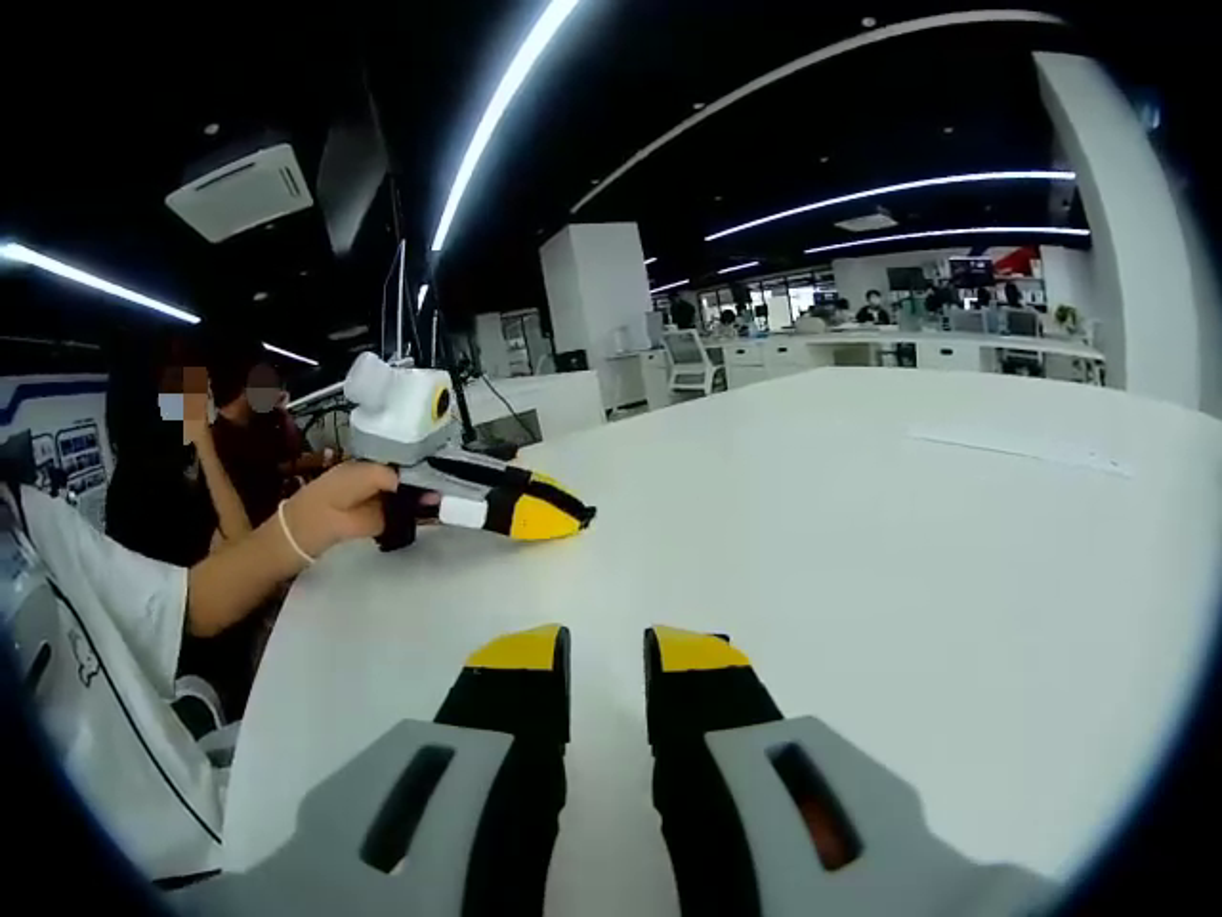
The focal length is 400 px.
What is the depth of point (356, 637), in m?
0.197
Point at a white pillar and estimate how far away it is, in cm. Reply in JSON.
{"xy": [596, 277], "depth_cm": 455.0}
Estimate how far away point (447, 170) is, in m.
2.735
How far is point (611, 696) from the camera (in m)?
0.151
